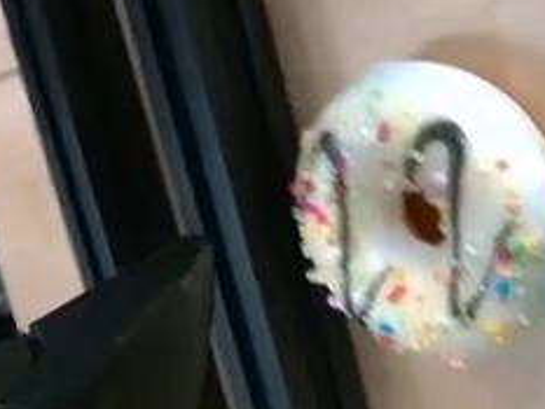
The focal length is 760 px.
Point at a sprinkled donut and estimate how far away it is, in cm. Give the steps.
Pixel: (431, 197)
Opposite edges: (347, 90), (509, 333)
Size in the image = √((509 - 347)² + (333 - 90)²) = 292 px
Physical size ≈ 4.8 cm
Distance from the camera = focal length × physical size / size in the image = 760 × 4.8 / 292 = 12.5 cm
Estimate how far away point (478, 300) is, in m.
0.120
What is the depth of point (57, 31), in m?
0.185
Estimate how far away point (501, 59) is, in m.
0.124
